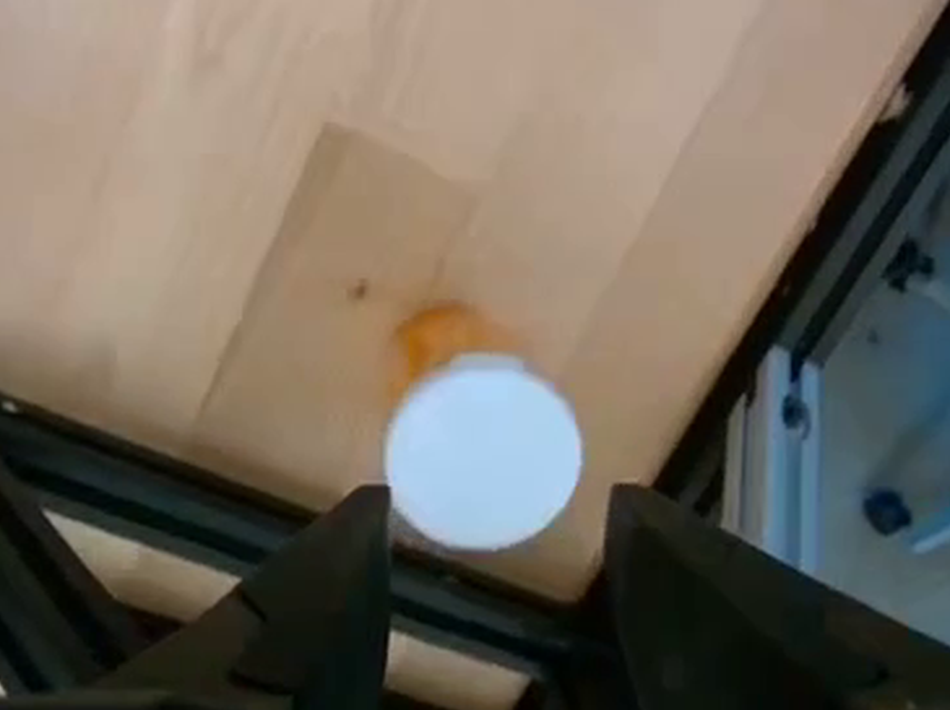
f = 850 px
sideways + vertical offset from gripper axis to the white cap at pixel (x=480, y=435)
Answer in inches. 0.2 in to the right, then 0.9 in down
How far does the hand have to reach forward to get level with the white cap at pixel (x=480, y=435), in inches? 3.1 in
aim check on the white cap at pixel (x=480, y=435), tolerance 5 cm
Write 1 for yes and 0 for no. 1
